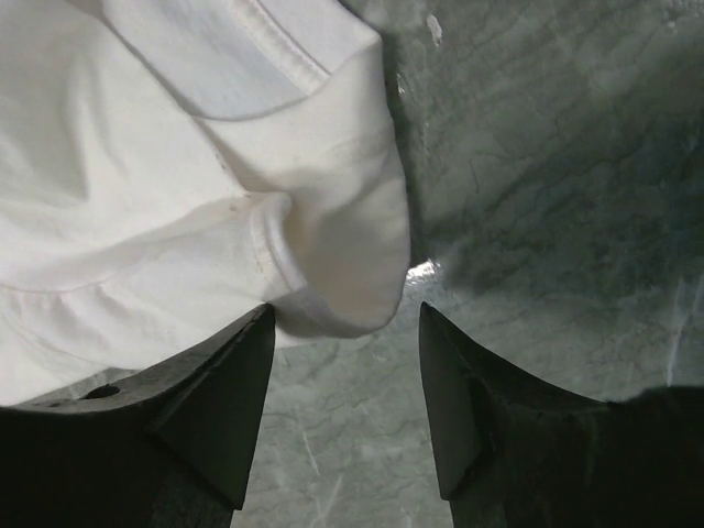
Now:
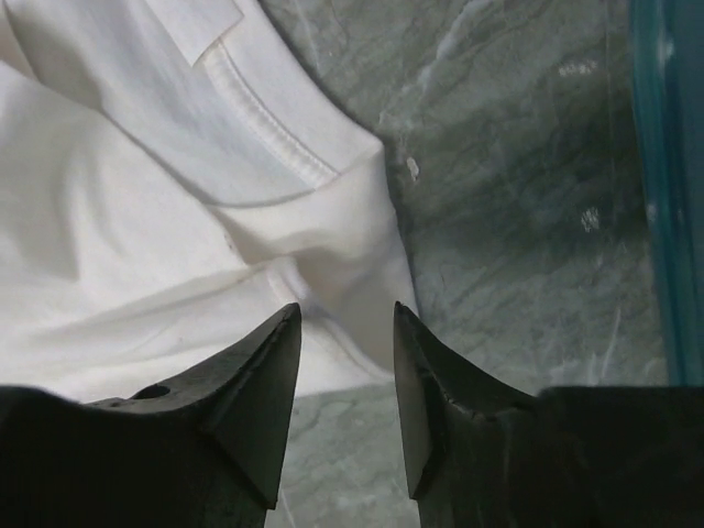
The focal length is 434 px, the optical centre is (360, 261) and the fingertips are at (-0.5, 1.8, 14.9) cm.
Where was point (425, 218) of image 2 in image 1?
[450, 95]
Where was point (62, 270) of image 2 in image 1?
[71, 184]
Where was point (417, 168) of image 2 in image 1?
[440, 29]
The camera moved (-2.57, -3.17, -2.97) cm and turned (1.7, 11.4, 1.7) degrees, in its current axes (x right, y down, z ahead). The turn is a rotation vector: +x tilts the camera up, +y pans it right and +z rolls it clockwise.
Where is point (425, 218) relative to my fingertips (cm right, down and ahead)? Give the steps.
Same point in image 1: (450, 95)
Lens distortion: small
Corrected for the turn = (450, 95) rotated by (-1.7, -11.4, -1.7) degrees = (357, 111)
Disparity in y = 111 - 218 = -107 px
Pixels from centre = 111 - 261 = -150 px
Depth = (focal length · move down - pixels from centre · move ahead) / disparity = (434 · (-3.17) - (-150) · (-2.97)) / (-107) = (-1375.78 - 445.5) / (-107) = -1821.28 / (-107) = 17.0 cm
Right of the camera = (x - centre x) · depth / focal length = (425 - 360) · 17.0 / 434 = 2.5 cm
Down from the camera = (y - centre y) · depth / focal length = (218 - 261) · 17.0 / 434 = -1.7 cm
Offset = (right, down, depth) - fingertips = (2.5, -1.7, 17.0) - (-0.5, 1.8, 14.9) = (3.0, -3.5, 2.1) cm
Between the fingers? no
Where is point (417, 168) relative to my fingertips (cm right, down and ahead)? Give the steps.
Same point in image 1: (440, 29)
Lens distortion: small
Corrected for the turn = (440, 29) rotated by (-1.7, -11.4, -1.7) degrees = (346, 48)
Disparity in y = 48 - 168 = -120 px
Pixels from centre = 48 - 261 = -213 px
Depth = (focal length · move down - pixels from centre · move ahead) / disparity = (434 · (-3.17) - (-213) · (-2.97)) / (-120) = (-1375.78 - 632.61) / (-120) = -2008.39 / (-120) = 16.7 cm
Right of the camera = (x - centre x) · depth / focal length = (417 - 360) · 16.7 / 434 = 2.2 cm
Down from the camera = (y - centre y) · depth / focal length = (168 - 261) · 16.7 / 434 = -3.6 cm
Offset = (right, down, depth) - fingertips = (2.2, -3.6, 16.7) - (-0.5, 1.8, 14.9) = (2.7, -5.4, 1.8) cm
Between the fingers? no
